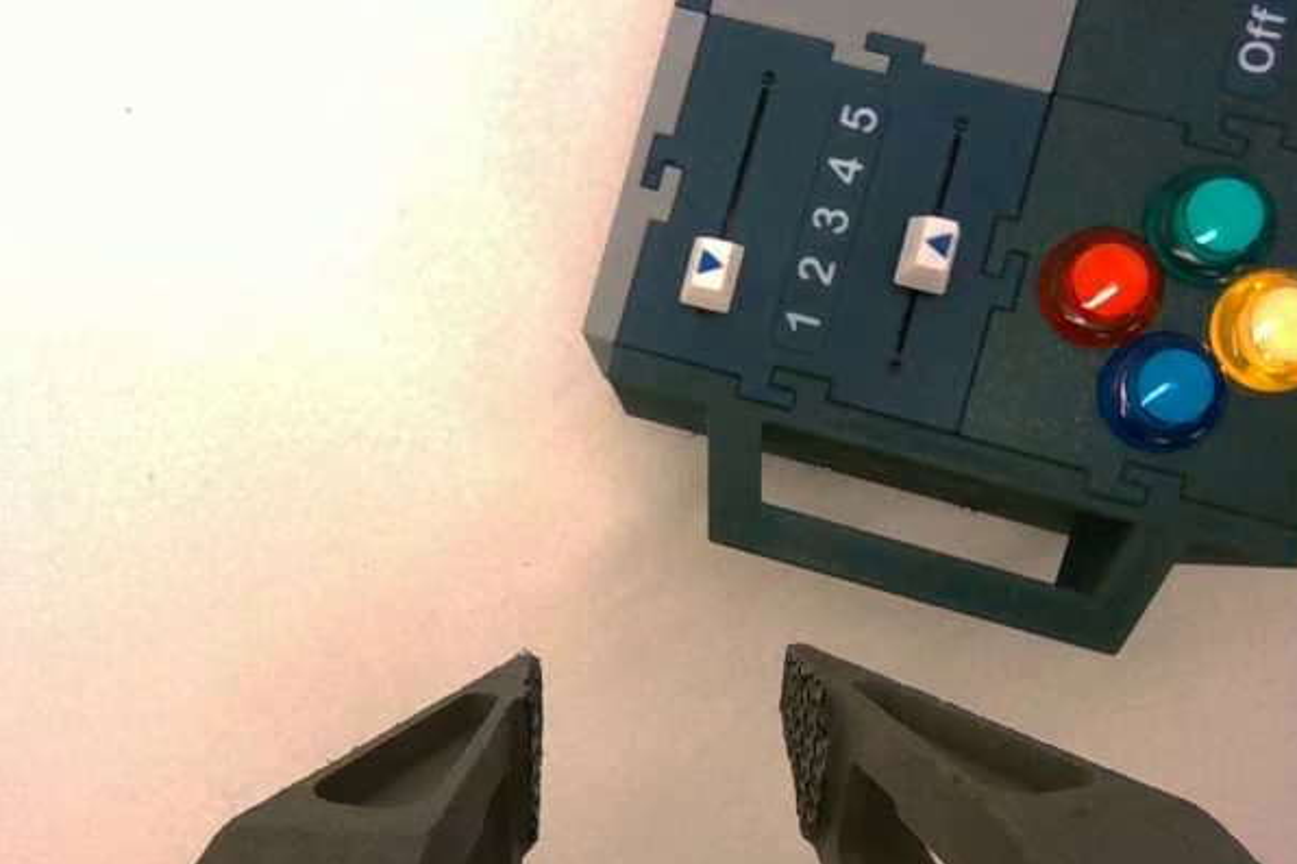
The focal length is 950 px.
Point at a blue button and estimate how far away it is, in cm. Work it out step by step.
Pixel: (1158, 379)
Opposite edges: (1162, 334), (1162, 451)
Span in the image = 451 - 334 = 117 px
Actual span ~ 3.1 cm
Distance from the camera = focal length * actual span / span in the image = 950 * 3.1 / 117 = 25.2 cm
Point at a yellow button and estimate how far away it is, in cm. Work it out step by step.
Pixel: (1274, 327)
Opposite edges: (1275, 270), (1275, 392)
Span in the image = 392 - 270 = 122 px
Actual span ~ 3.2 cm
Distance from the camera = focal length * actual span / span in the image = 950 * 3.2 / 122 = 24.9 cm
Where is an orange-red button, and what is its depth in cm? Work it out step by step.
Pixel: (1102, 273)
Opposite edges: (1039, 287), (1160, 287)
Span in the image = 1160 - 1039 = 121 px
Actual span ~ 3.0 cm
Distance from the camera = focal length * actual span / span in the image = 950 * 3.0 / 121 = 23.6 cm
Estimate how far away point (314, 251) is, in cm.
36.5
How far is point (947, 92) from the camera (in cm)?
26.1
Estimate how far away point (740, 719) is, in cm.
34.9
